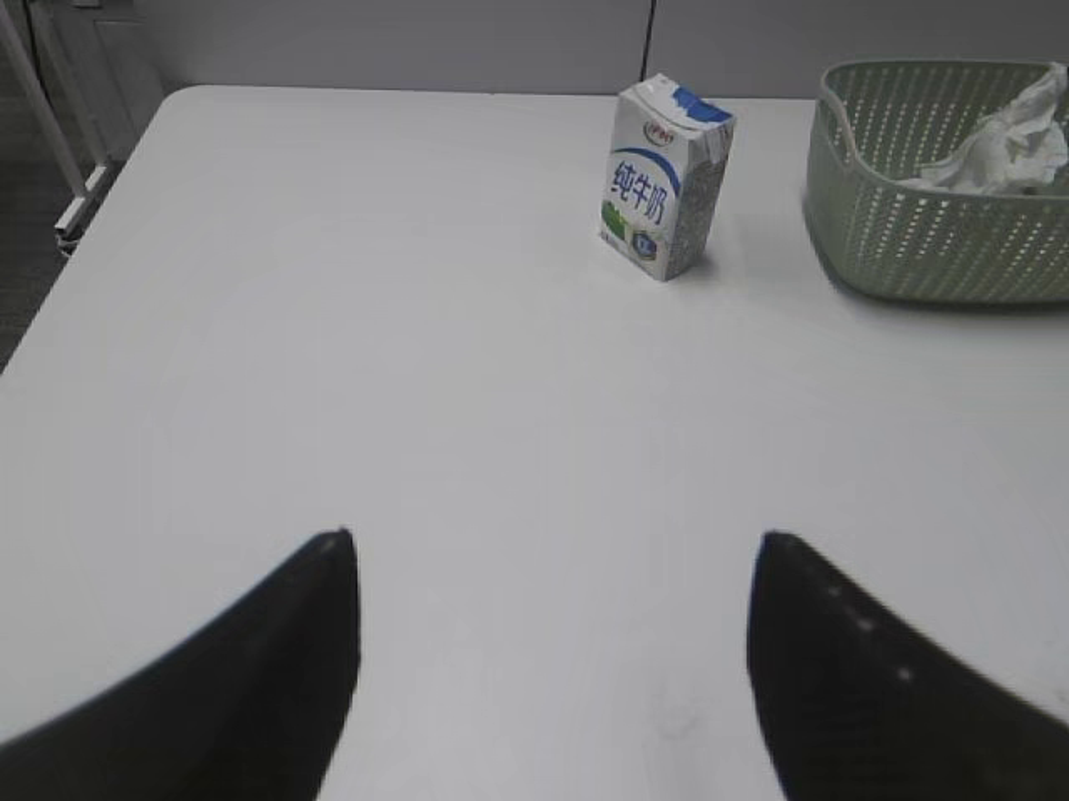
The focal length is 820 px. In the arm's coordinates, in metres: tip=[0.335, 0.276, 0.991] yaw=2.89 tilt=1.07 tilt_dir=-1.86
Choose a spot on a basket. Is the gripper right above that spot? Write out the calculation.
Basket: pixel (899, 242)
Going straight down, the gripper lands: below the picture
Gap right in the picture ~ 0.217 m
Gap up in the picture ~ 0.316 m
Picture right, in the arm's axes = (cos(yaw), sin(yaw)) = (cos(2.89), sin(2.89)) = (-0.969, 0.249)
Picture up, in the arm's axes = (-sin(yaw), cos(yaw)) = (-0.249, -0.969)
Move = gap right * picture right + gap up * picture up = 0.217 * (-0.969, 0.249) + 0.316 * (-0.249, -0.969) = (-0.289, -0.252) m
Goal = tip + move = (0.335, 0.276) + (-0.289, -0.252) = (0.046, 0.024) m
Length of the move = sqrt((-0.289)**2 + (-0.252)**2) = 0.383 m
Lined up (within 0.02 m)? 0.383 >= 0.02, so no
